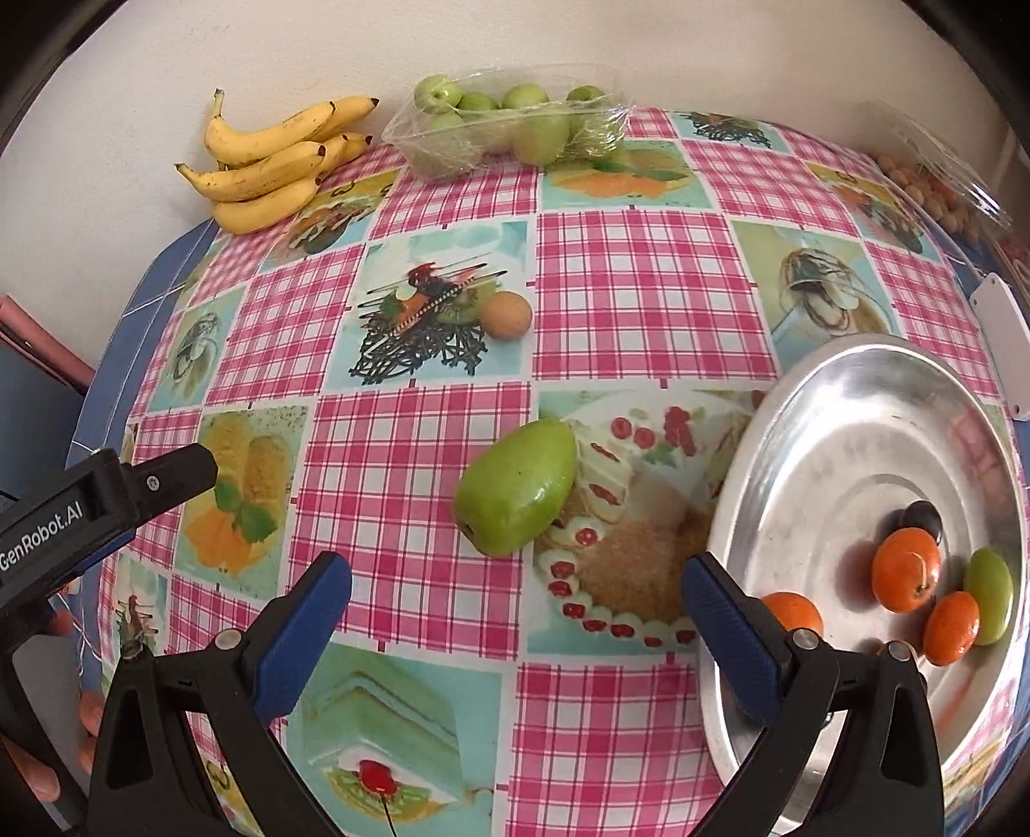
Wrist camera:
In reality, the small brown fruit is 1.0 inches wide.
The small brown fruit is at a depth of 7.1 inches.
Measured from the camera, the silver tray is 5.5 inches away.
